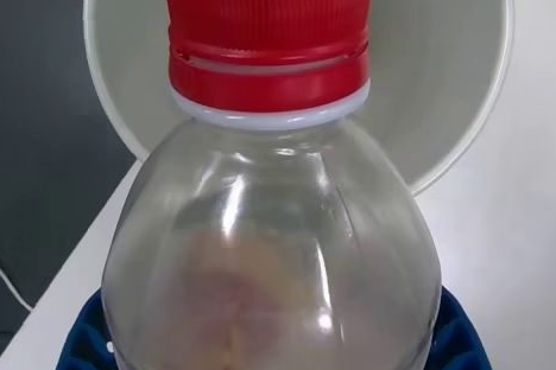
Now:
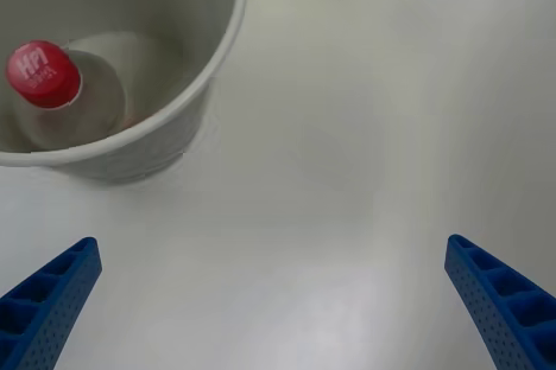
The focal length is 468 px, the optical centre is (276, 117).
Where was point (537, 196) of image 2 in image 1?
out of view
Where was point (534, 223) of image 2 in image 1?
out of view
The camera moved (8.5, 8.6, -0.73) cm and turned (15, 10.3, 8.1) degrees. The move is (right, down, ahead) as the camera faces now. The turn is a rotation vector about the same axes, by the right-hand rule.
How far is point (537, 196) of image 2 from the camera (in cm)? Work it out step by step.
In image 1: out of view, so can't triangulate
Depth by eye ≈ 48.0 cm
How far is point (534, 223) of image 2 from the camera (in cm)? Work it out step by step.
In image 1: out of view, so can't triangulate
Depth by eye ≈ 47.0 cm
